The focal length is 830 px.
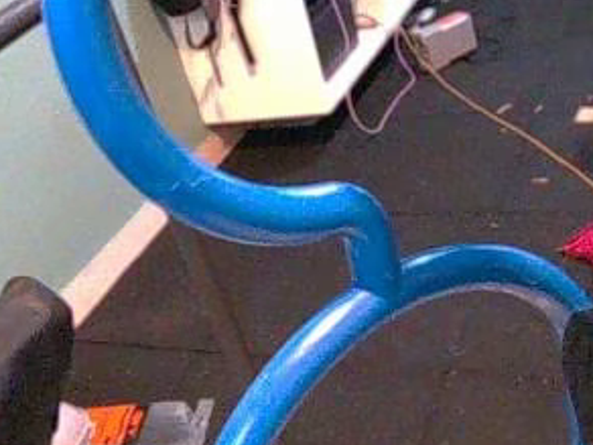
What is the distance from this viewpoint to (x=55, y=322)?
101 mm

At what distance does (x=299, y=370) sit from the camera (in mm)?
113

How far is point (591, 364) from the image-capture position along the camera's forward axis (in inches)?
3.94

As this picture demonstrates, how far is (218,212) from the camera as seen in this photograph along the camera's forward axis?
0.086 metres

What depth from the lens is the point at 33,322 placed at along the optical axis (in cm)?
9.6

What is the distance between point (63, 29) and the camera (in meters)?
0.084

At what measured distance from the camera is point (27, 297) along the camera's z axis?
0.102 metres

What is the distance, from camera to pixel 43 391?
0.093 metres

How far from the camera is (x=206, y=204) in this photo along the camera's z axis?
8.6cm
